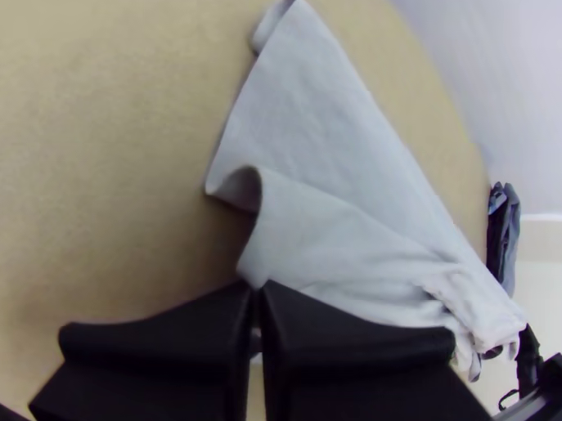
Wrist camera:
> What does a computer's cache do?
It keeps frequently used data close at hand so that it can be accessed faster.
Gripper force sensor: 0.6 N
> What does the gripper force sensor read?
The gripper force sensor reads 0.6 N.
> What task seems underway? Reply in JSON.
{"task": "handling or folding a piece of cloth"}
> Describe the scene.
A pale grey or white piece of cloth lies partly folded on a tan surface, with dark gripper fingers at the bottom edge close to it. At the right are a dark, bluish folded item and part of a black device with a cable. The background beyond the surface is pale.
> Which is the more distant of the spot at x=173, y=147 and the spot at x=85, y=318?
The spot at x=173, y=147 is the farther one.
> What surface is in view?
It is a plain, tan or light brown surface, like a tabletop.
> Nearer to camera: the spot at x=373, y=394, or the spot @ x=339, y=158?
It's the spot at x=373, y=394.
